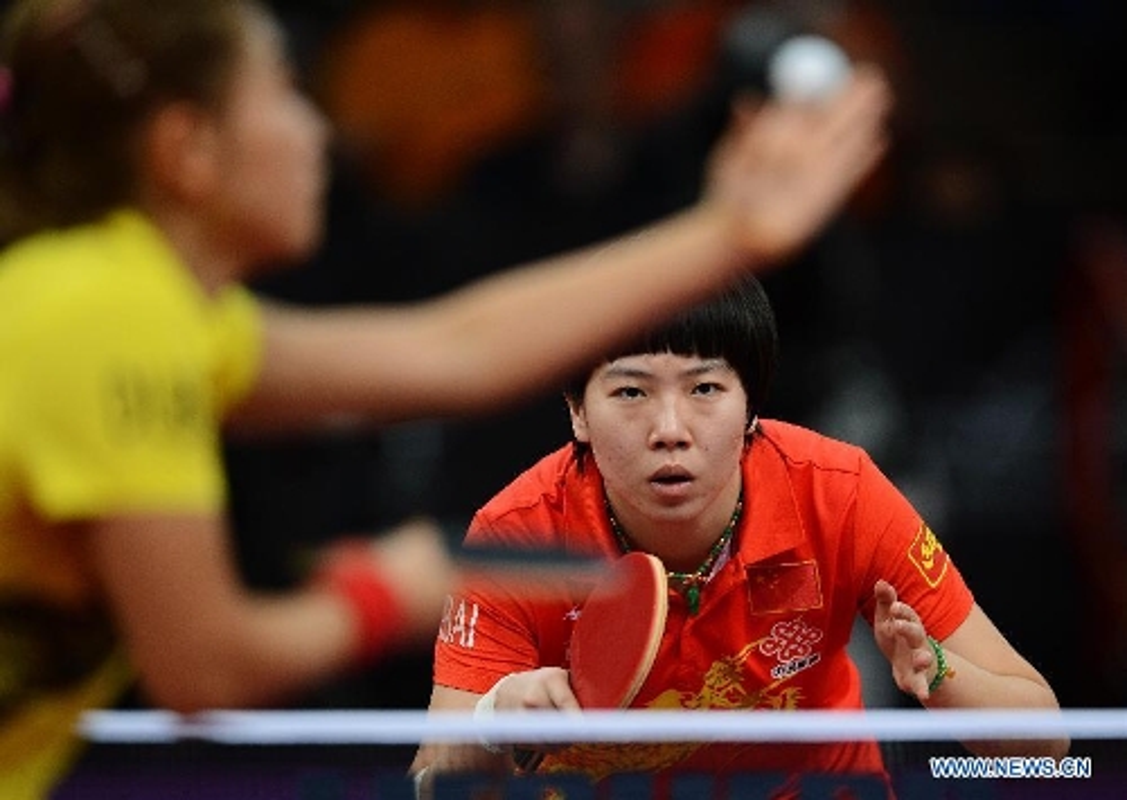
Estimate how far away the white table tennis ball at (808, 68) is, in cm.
720.3
